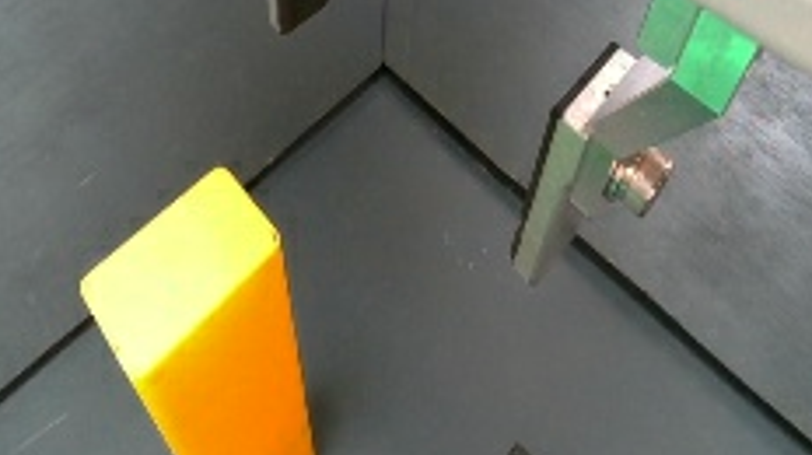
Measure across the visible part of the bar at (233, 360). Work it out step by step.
True span ≈ 5.0 cm
Edges: (147, 412), (291, 326)
Apparent span = √((291 - 147)² + (412 - 326)²) = 168 px
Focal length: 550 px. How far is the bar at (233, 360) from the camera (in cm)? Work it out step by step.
Distance from the camera = focal length × true span / apparent span = 550 × 5.0 / 168 = 16.4 cm
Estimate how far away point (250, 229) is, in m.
0.16
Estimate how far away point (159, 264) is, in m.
0.15
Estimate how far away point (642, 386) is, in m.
0.30
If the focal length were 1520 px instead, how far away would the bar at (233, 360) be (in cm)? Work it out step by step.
Distance from the camera = focal length × true span / apparent span = 1520 × 5.0 / 168 = 45.2 cm
